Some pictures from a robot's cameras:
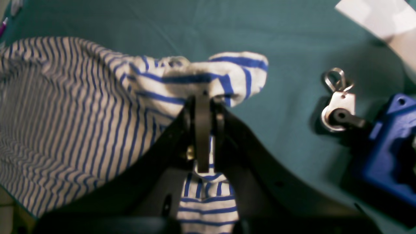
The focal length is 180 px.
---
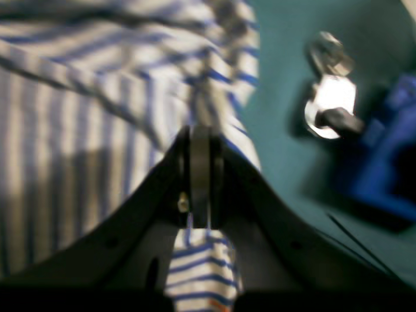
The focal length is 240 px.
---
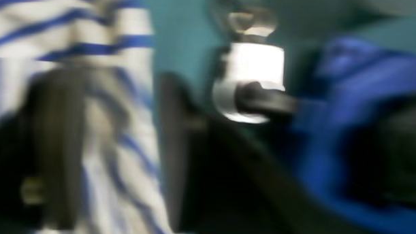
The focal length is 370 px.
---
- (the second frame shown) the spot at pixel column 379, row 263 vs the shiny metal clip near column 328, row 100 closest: shiny metal clip near column 328, row 100
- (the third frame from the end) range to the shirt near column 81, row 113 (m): 0.315
